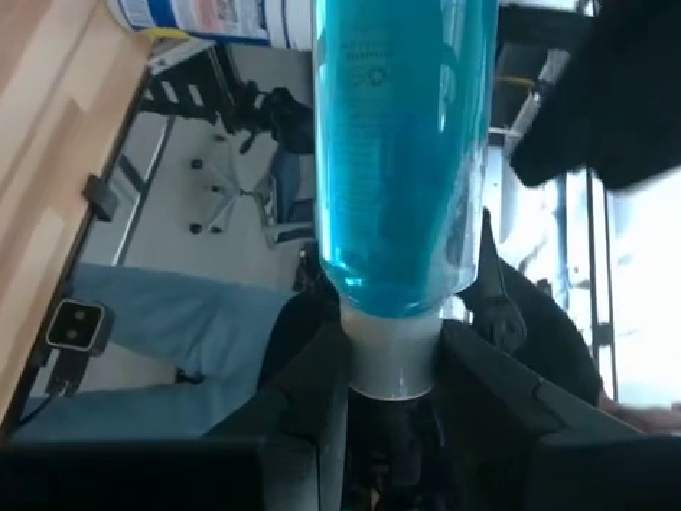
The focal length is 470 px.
| pixel [271, 465] depth (from camera) | 4 cm |
| est. distance pixel [271, 465] to pixel [328, 212] | 6 cm |
| sensor-to-pixel [185, 241] distance | 284 cm |
| depth reading for pixel [123, 322] | 87 cm |
| pixel [7, 406] camera range | 40 cm |
| pixel [456, 171] / pixel [185, 241] distance | 291 cm |
